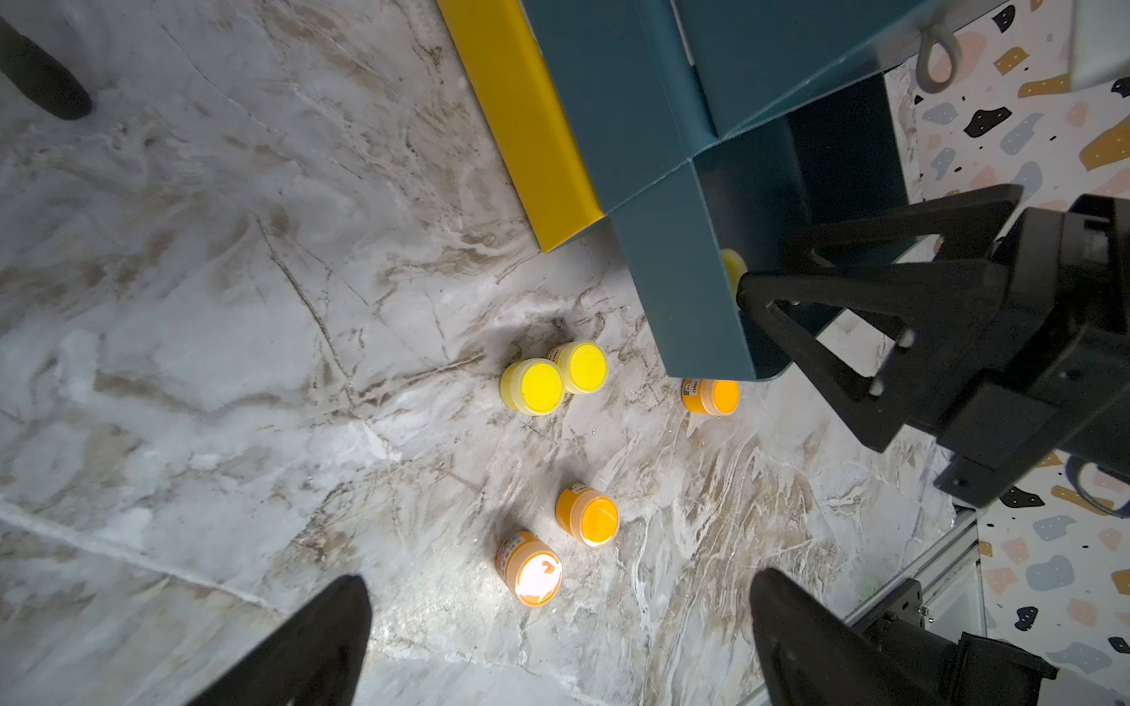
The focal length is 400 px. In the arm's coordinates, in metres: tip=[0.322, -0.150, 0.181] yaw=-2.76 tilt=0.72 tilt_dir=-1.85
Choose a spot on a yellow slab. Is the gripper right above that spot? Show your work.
Yellow slab: at (488, 25)
Where the gripper would land: (429, 477)
Gap right in the picture ≈ 0.015 m
Gap up in the picture ≈ 0.236 m
Picture right, in the arm's axes = (cos(yaw), sin(yaw)) = (cos(-2.76), sin(-2.76)) = (-0.928, -0.372)
Picture up, in the arm's axes = (-sin(yaw), cos(yaw)) = (0.372, -0.928)
Move = gap right × picture right + gap up × picture up = 0.015 × (-0.928, -0.372) + 0.236 × (0.372, -0.928) = (0.074, -0.225) m
New position = tip + move = (0.322, -0.150) + (0.074, -0.225) = (0.396, -0.375) m
Distance to move = √(0.074² + (-0.225)²) = 0.237 m
Lined up (within 0.02 m)? 0.237 ≥ 0.02, so no
